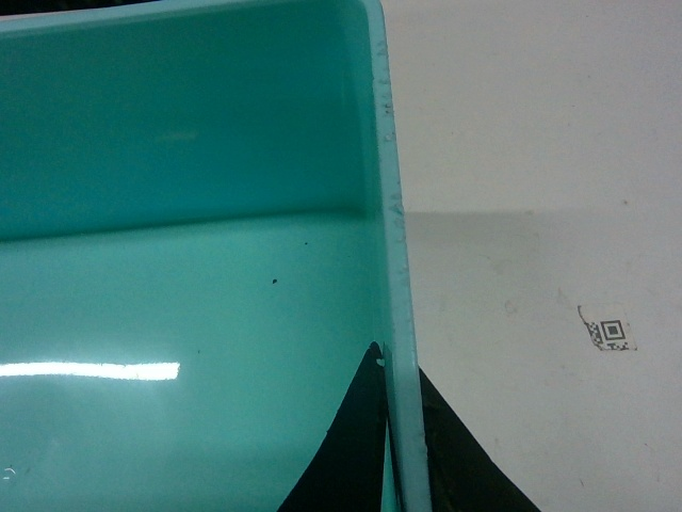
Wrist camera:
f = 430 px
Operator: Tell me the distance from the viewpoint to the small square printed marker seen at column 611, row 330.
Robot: 17.3cm
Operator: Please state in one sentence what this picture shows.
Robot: The picture shows a teal plastic container on a white surface, with two dark gripper fingers positioned on either side of its rim.
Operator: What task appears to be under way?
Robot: Gripping the container's rim
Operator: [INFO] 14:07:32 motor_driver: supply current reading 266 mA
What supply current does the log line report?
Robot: 266 mA
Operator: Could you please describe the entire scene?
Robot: A teal container with a raised rim occupies the left side of the view, and a bright reflection is visible on its inner surface. Two dark, pointed gripper fingers extend from the bottom edge, one on each side of the rim. To the right is a white surface with a few specks and a worn black-and-white printed code.
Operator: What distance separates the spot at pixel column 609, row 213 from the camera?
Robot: 19.3cm
